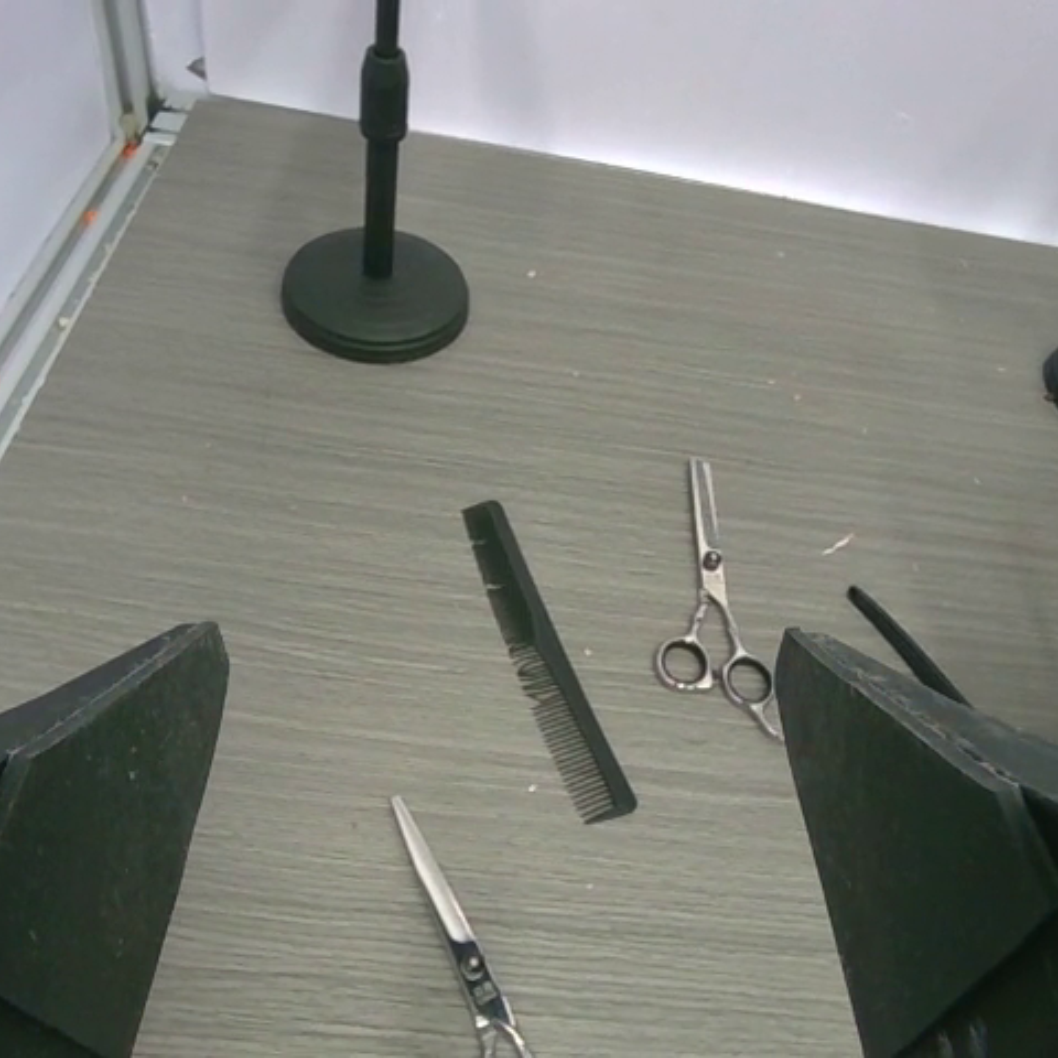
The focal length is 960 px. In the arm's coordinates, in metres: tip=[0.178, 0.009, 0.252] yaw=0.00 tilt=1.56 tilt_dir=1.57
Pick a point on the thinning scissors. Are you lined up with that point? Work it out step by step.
Thinning scissors: pixel (455, 920)
Spot straight below the gripper: (406, 1014)
Gap right in the image ≈ 0.016 m
Gap up in the image ≈ 0.032 m
Image right, in the arm's axes = (cos(yaw), sin(yaw)) = (cos(0.00), sin(0.00)) = (1.000, 0.000)
Image up, in the arm's axes = (-sin(yaw), cos(yaw)) = (0.000, 1.000)
Move = gap right × image right + gap up × image up = 0.016 × (1.000, 0.000) + 0.032 × (0.000, 1.000) = (0.016, 0.032) m
Target = tip + move = (0.178, 0.009) + (0.016, 0.032) = (0.194, 0.041) m
Length of the move = √(0.016² + 0.032²) = 0.036 m
Lined up (within 0.02 m)? 0.036 ≥ 0.02, so no
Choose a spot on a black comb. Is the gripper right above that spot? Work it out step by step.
Black comb: pixel (602, 799)
Spot straight below the gripper: (406, 1014)
Gap right in the image ≈ 0.076 m
Gap up in the image ≈ 0.085 m
Image right, in the arm's axes = (cos(yaw), sin(yaw)) = (cos(0.00), sin(0.00)) = (1.000, 0.000)
Image up, in the arm's axes = (-sin(yaw), cos(yaw)) = (0.000, 1.000)
Move = gap right × image right + gap up × image up = 0.076 × (1.000, 0.000) + 0.085 × (0.000, 1.000) = (0.076, 0.085) m
Target = tip + move = (0.178, 0.009) + (0.076, 0.085) = (0.254, 0.094) m
Length of the move = √(0.076² + 0.085²) = 0.114 m
Lined up (within 0.02 m)? 0.114 ≥ 0.02, so no
